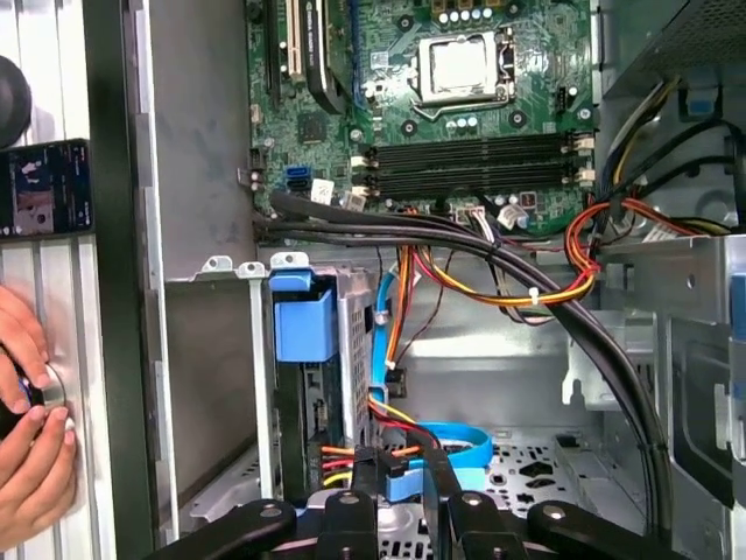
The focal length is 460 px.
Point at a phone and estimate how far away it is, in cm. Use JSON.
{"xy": [44, 177], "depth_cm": 38.8}
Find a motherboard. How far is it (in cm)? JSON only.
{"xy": [444, 107], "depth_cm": 32.4}
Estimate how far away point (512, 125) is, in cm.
31.8
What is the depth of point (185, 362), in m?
0.257
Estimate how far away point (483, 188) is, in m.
0.317
